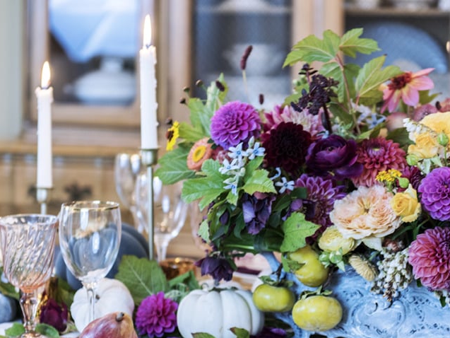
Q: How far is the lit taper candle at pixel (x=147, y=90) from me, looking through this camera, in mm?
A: 2124
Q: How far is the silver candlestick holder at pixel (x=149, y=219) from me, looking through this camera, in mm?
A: 2199
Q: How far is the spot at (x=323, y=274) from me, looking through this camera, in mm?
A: 1912
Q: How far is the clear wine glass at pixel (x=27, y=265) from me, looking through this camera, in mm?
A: 1900
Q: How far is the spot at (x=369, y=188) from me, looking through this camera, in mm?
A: 1877
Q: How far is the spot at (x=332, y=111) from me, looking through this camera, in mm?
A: 1946
